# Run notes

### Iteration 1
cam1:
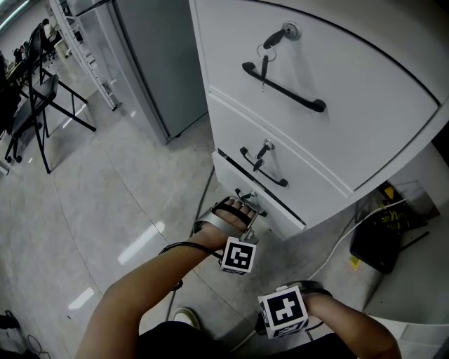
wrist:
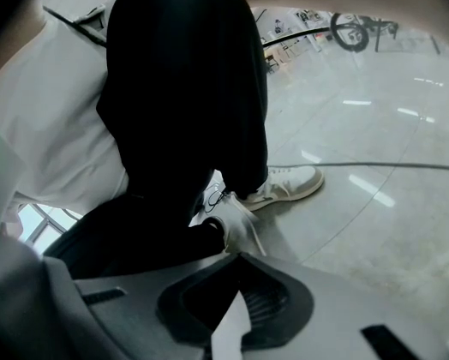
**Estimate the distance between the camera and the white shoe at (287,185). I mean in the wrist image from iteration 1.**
0.307 meters, roughly.


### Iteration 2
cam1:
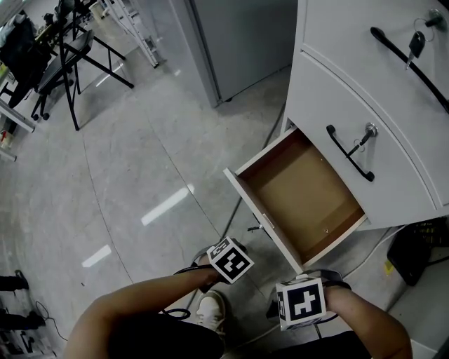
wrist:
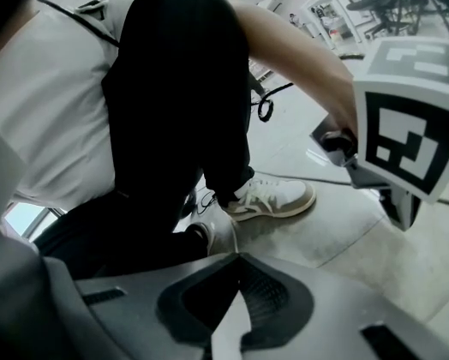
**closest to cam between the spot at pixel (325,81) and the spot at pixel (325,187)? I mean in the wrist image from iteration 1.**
It's the spot at pixel (325,187).

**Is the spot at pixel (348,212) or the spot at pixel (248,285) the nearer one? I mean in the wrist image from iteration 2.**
The spot at pixel (248,285), by the look of it.

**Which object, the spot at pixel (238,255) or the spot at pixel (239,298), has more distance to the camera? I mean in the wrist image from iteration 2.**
Looks like the spot at pixel (239,298).

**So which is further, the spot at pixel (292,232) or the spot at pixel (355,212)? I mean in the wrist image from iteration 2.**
The more distant is the spot at pixel (292,232).

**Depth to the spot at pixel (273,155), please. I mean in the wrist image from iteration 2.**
Somewhere near 0.487 meters.

